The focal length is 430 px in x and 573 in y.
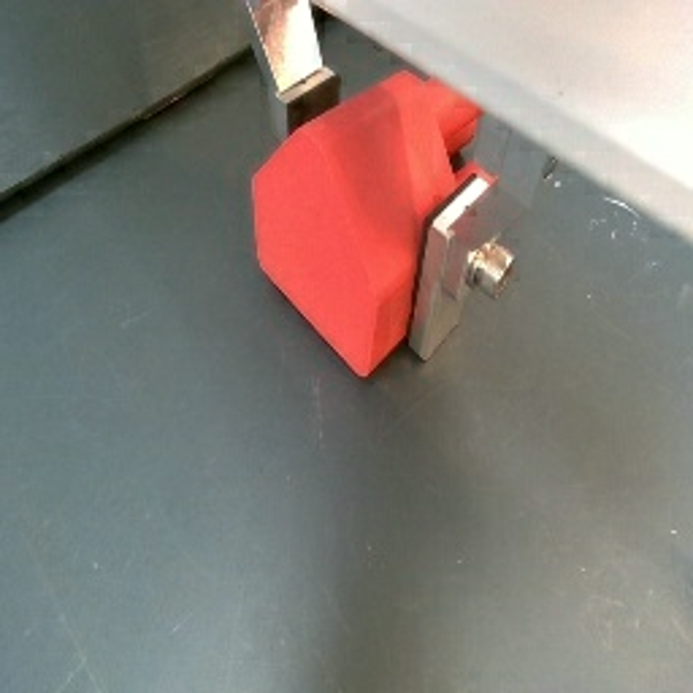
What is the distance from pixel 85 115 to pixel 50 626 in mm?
149

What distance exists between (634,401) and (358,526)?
0.091m

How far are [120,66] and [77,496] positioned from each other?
0.142m

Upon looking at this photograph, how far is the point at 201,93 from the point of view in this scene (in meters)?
0.210

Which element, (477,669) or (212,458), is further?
(212,458)

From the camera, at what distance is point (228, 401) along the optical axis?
0.129 m

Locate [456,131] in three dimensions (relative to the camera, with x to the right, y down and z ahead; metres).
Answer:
(0.042, -0.059, 0.152)

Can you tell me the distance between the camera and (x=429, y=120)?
130 millimetres

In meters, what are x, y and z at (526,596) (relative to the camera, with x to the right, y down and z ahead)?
(0.046, 0.046, 0.104)

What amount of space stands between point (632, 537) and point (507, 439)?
35 millimetres

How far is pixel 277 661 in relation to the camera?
9.7 centimetres

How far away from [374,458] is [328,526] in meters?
0.020

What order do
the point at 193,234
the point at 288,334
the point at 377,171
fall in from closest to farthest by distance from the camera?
the point at 377,171 < the point at 288,334 < the point at 193,234

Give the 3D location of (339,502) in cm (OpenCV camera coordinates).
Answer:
(0.0, 3.1, 11.5)

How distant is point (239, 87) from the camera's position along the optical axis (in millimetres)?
212

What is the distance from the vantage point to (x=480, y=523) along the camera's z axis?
11.2cm

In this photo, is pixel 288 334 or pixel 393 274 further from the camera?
pixel 288 334

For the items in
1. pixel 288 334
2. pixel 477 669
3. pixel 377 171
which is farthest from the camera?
pixel 288 334

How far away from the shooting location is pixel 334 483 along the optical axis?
117 millimetres

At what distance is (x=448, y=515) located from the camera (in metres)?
0.113

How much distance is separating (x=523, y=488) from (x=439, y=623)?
37mm

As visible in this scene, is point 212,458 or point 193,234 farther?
point 193,234

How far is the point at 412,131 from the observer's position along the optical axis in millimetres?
126
